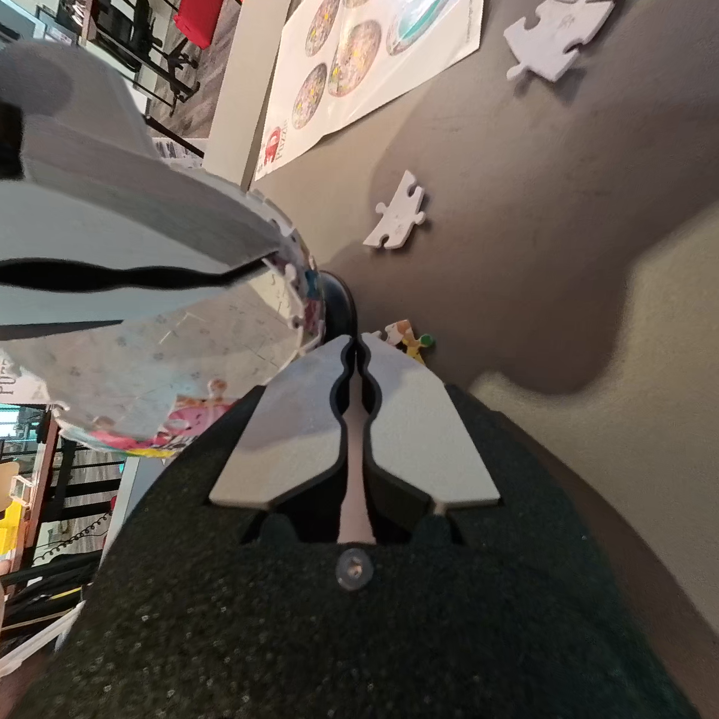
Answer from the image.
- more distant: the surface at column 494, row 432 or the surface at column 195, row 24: The surface at column 195, row 24
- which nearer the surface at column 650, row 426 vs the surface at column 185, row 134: The surface at column 650, row 426
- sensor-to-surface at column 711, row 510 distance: 7.3 centimetres
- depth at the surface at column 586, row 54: 10.5 centimetres
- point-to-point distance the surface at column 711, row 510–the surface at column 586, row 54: 14.6 centimetres
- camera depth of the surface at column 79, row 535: 262.7 centimetres
